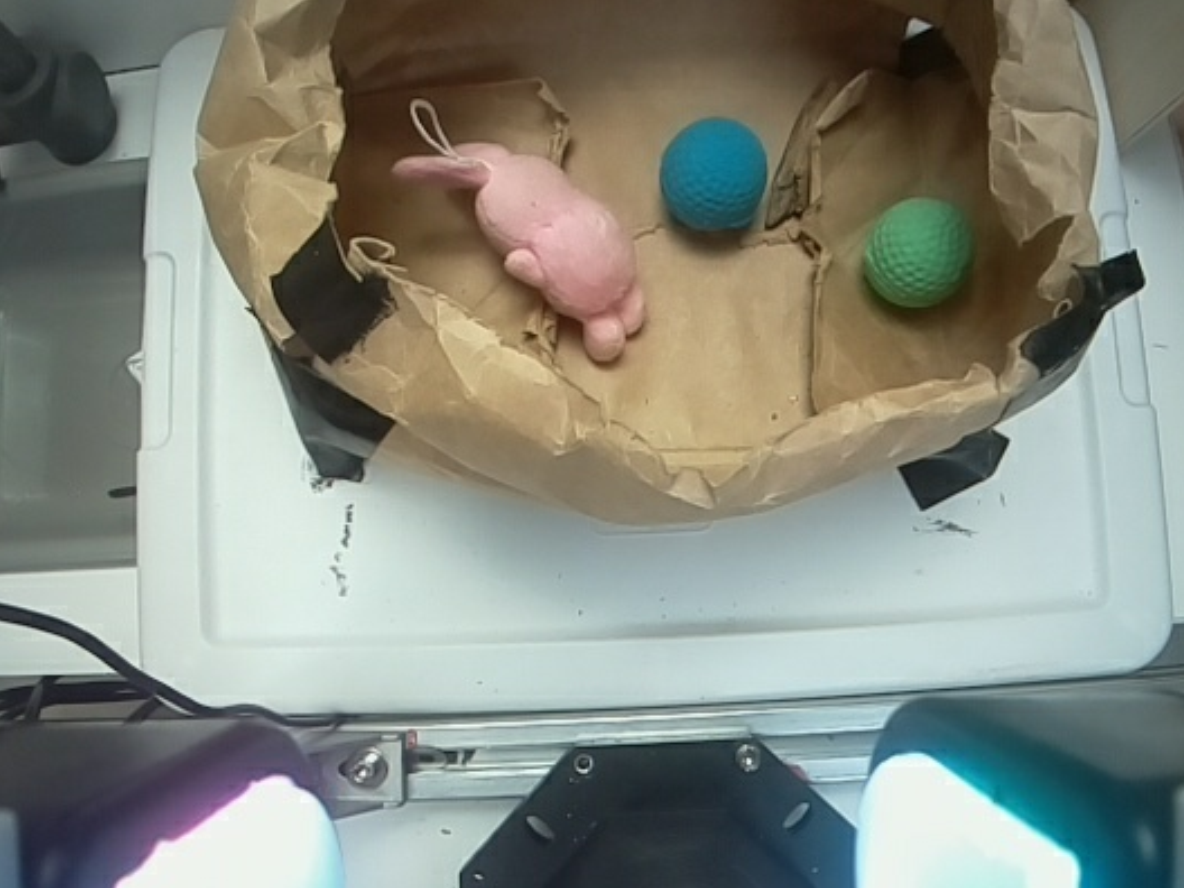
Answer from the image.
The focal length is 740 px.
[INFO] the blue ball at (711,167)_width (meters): 0.039
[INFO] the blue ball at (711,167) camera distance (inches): 10.7
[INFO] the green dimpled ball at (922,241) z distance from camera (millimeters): 262
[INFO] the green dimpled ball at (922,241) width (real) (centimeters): 3.7
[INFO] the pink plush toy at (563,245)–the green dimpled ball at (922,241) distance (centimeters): 13.0
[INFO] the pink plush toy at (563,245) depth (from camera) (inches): 10.3
